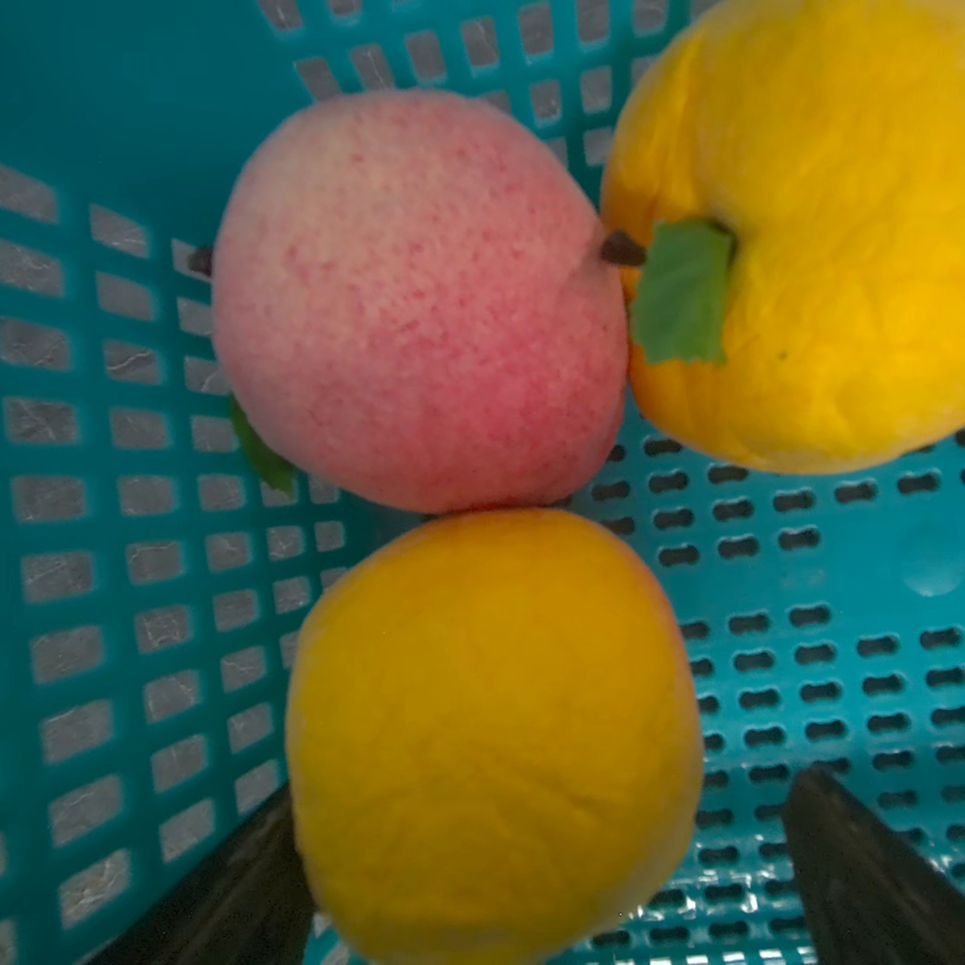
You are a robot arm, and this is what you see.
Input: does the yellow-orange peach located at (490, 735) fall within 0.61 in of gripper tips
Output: no
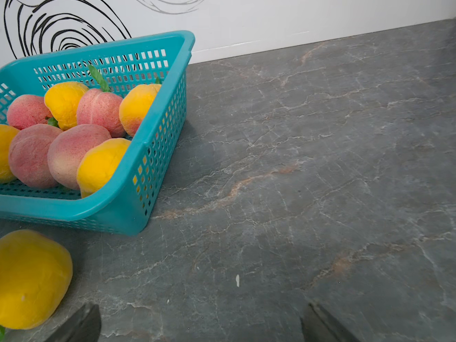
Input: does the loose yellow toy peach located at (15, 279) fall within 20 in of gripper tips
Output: yes
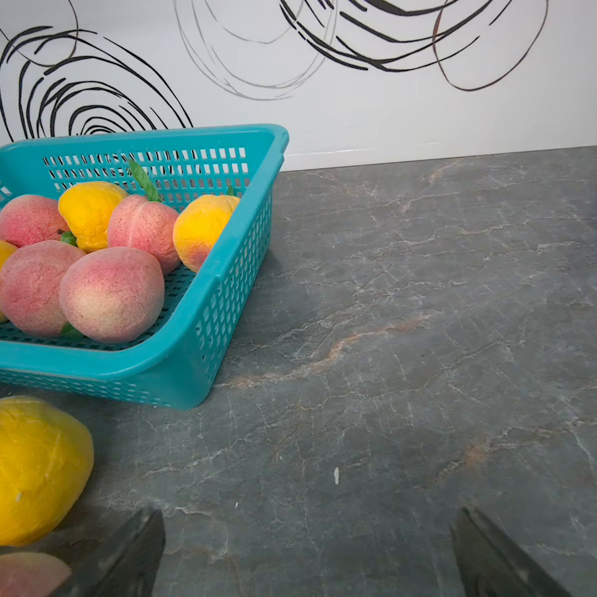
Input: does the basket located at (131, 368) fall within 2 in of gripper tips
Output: no
